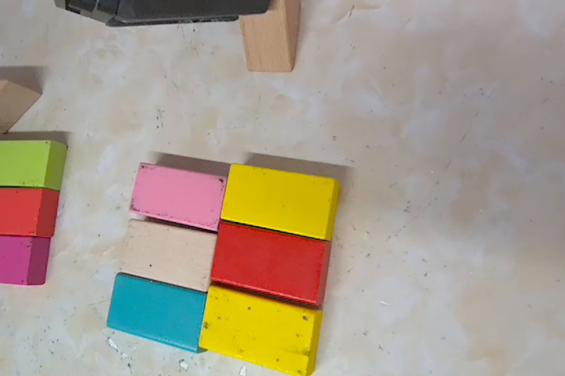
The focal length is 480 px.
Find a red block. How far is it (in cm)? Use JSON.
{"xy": [271, 263], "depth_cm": 25.1}
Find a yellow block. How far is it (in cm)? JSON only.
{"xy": [261, 331], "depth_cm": 24.5}
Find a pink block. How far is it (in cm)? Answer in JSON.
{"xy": [176, 195], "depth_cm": 27.7}
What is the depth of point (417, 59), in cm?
26.3
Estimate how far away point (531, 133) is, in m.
0.237
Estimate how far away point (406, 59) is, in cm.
26.5
